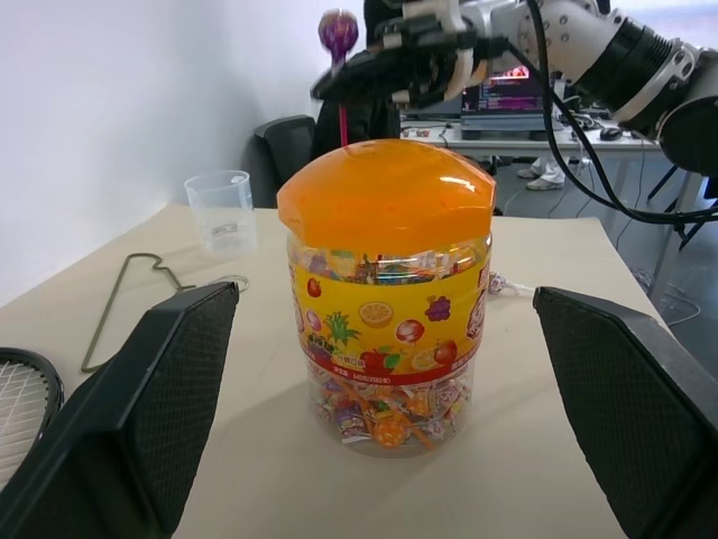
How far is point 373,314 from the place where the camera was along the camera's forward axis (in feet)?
0.897

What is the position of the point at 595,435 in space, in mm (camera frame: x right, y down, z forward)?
(42, 29, 77)

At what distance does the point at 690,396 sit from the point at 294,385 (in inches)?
13.78

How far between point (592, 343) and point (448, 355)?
0.214m

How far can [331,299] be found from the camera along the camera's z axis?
0.284 meters

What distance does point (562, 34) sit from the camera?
30.9cm

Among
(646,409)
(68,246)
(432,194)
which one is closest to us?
(646,409)

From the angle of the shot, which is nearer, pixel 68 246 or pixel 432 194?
pixel 432 194

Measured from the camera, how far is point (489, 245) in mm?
282

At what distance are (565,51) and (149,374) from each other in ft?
1.165

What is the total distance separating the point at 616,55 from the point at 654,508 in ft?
1.110

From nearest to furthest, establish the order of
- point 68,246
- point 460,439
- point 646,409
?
point 646,409 → point 460,439 → point 68,246

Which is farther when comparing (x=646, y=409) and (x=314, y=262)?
(x=314, y=262)

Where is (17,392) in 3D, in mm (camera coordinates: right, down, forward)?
(-292, 104, 372)

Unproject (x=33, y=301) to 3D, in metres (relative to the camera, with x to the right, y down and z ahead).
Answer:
(-0.391, 0.036, 0.524)

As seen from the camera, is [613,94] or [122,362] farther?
[613,94]

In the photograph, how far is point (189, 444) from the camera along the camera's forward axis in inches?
2.84

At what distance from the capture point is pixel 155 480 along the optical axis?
0.063 meters

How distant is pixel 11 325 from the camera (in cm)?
47.8

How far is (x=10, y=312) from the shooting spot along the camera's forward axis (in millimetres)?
503

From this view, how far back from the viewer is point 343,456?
1.030 feet

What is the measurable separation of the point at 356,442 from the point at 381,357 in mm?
81

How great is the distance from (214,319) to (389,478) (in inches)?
9.97
